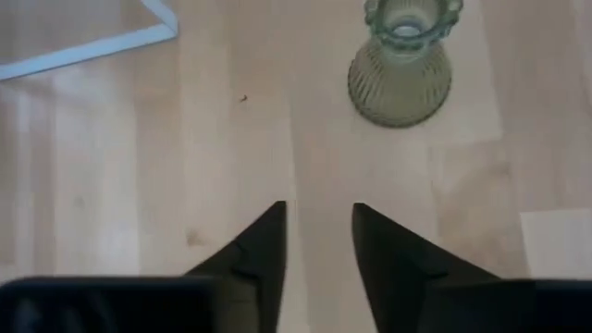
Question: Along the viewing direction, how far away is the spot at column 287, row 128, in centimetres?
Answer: 22.6

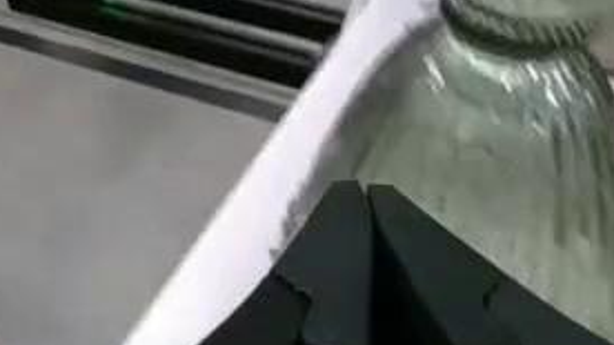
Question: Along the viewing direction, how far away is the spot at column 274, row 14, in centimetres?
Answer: 47.9

